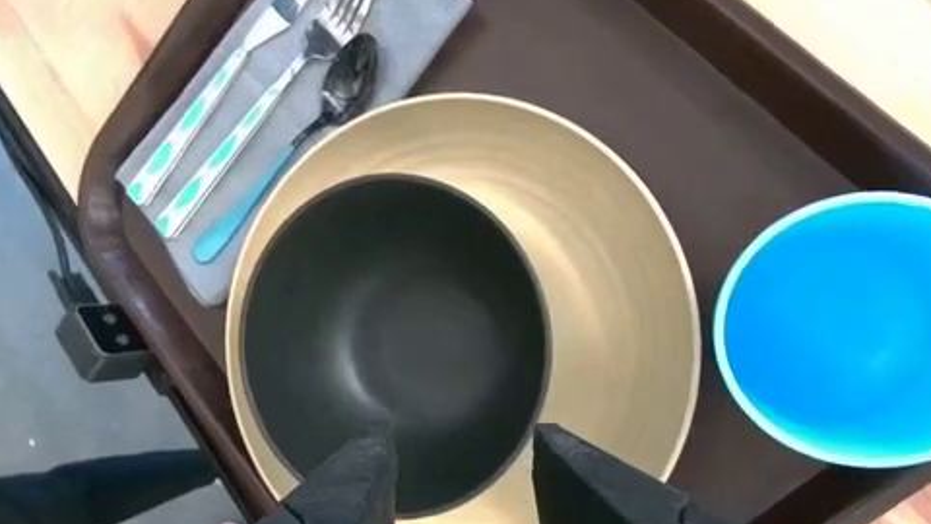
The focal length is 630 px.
The lateral correction needed for the cup is to the right.
Measured along the approach axis, the fingertips are short of the cup by 6.0 inches.
